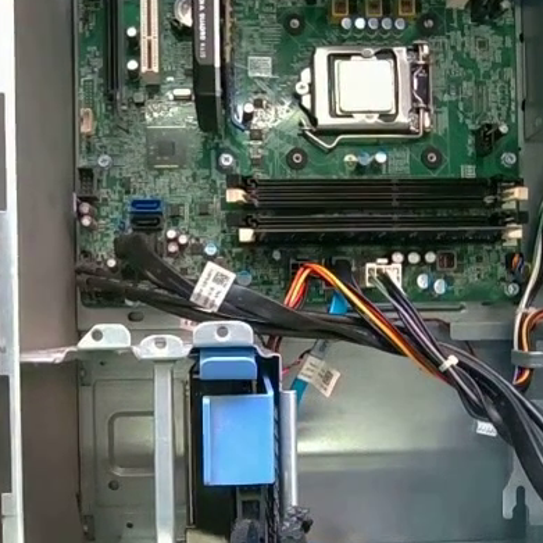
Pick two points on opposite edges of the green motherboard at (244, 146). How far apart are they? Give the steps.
Physical span: about 24.3 cm
Endpoints: (79, 146), (518, 146)
Span in pixels = 518 - 79 = 439 px
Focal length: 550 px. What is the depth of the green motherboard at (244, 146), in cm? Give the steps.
Depth = focal length * physical span / span in pixels = 550 * 24.3 / 439 = 30.4 cm
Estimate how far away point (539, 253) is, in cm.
30.0
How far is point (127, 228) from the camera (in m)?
0.296
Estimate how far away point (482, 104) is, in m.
0.304
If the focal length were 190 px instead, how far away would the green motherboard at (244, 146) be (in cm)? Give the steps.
Depth = focal length * physical span / span in pixels = 190 * 24.3 / 439 = 10.5 cm
